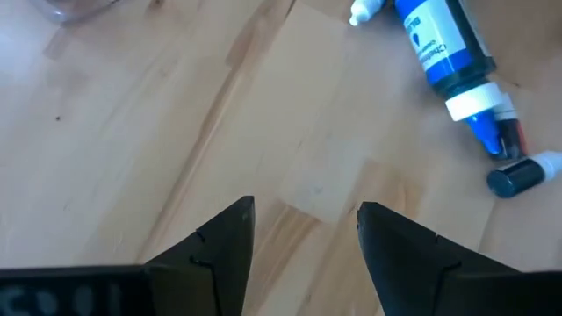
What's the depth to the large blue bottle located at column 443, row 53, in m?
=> 0.164
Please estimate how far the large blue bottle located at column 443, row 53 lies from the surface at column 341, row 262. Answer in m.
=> 0.138
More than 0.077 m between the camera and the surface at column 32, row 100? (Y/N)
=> Y
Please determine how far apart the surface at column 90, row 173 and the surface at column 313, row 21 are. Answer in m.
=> 0.175
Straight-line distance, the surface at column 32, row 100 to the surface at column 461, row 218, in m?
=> 0.283
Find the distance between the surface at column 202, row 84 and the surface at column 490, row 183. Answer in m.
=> 0.195
